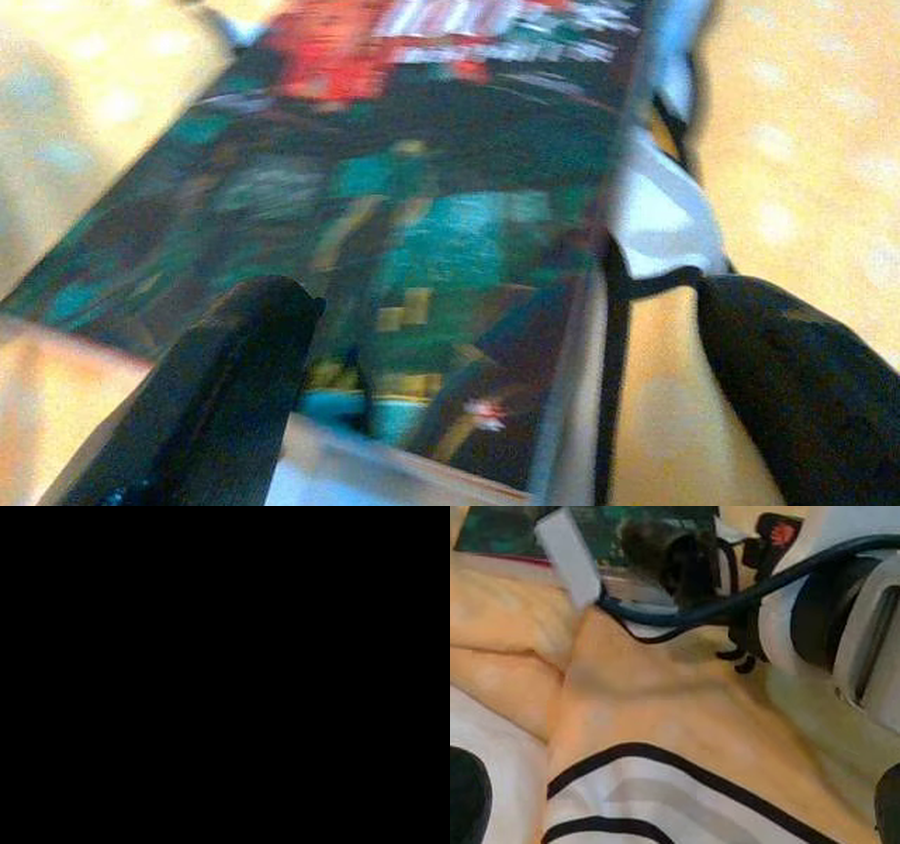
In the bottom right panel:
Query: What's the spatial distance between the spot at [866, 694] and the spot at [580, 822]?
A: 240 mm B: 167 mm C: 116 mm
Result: C
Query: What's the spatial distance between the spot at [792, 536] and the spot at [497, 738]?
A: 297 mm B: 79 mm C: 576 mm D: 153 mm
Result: D
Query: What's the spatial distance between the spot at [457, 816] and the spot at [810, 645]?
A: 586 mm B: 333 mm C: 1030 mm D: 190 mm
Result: D
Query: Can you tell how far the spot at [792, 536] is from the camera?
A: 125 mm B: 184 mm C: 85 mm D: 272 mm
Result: D
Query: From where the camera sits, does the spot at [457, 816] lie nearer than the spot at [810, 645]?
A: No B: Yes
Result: B
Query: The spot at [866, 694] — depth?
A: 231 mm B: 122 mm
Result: A
